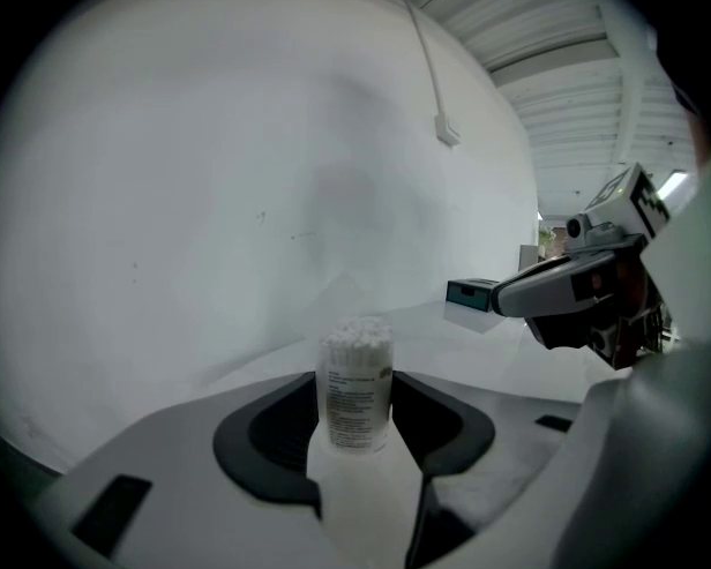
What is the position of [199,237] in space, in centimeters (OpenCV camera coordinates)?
(-25.8, -8.0, 22.7)

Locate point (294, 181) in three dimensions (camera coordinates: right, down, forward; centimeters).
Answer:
(-11.2, -19.2, 28.9)

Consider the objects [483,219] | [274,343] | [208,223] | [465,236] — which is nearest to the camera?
[208,223]

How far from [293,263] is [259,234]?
0.263 feet

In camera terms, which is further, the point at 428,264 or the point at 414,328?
the point at 428,264

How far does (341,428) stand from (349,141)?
0.46 m

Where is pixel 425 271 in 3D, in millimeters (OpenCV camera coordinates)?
(204, -38, 489)

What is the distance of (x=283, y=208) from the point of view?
0.946ft

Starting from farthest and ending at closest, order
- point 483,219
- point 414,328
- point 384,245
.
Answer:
1. point 483,219
2. point 384,245
3. point 414,328

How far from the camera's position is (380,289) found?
419mm

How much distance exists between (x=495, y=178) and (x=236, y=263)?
1.13 metres

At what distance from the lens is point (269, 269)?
0.29 m

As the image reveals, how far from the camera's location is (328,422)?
83mm

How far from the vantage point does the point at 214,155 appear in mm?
211

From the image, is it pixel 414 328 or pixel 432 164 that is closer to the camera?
pixel 414 328

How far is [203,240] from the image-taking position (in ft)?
0.76

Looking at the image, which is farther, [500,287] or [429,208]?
[429,208]

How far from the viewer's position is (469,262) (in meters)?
0.61

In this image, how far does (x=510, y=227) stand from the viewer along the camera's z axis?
2.742 ft

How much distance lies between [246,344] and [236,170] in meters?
0.31

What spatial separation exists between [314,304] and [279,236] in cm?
14.6

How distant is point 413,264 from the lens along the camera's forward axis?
0.46m

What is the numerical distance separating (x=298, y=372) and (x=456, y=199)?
2.195 feet
